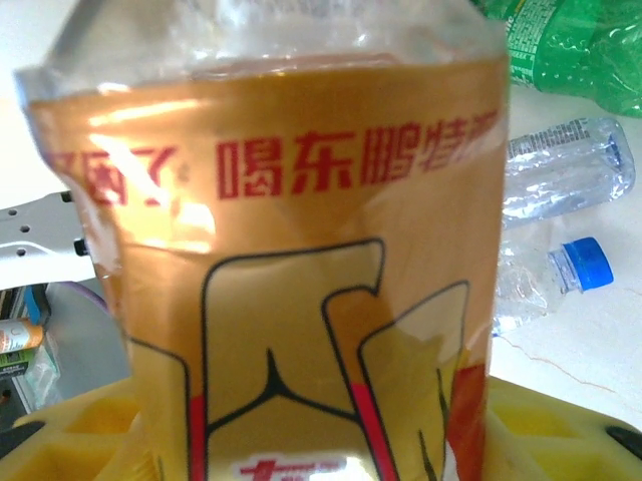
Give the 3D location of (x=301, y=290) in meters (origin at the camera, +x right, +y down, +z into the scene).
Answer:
(-0.002, 0.007, 0.054)

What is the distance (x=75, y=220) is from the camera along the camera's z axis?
307mm

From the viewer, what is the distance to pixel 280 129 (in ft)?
0.160

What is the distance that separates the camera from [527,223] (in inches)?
9.89

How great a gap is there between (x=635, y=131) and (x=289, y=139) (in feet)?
0.928

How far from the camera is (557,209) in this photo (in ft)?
0.770

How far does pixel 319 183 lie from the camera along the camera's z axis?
5.1cm

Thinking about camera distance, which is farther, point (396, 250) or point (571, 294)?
point (571, 294)

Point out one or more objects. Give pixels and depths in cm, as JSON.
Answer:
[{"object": "orange-labelled bottle", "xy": [300, 251], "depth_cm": 5.3}]

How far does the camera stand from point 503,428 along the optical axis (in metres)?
0.063

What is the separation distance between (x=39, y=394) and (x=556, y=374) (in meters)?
0.781

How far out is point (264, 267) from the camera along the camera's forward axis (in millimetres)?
53

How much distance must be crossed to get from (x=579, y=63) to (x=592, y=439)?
222 mm

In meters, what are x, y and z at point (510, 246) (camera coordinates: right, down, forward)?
(0.134, 0.004, 0.275)

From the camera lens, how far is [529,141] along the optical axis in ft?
0.764

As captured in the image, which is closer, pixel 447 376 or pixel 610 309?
pixel 447 376

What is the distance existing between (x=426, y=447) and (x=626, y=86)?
9.03 inches

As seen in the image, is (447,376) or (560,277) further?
(560,277)
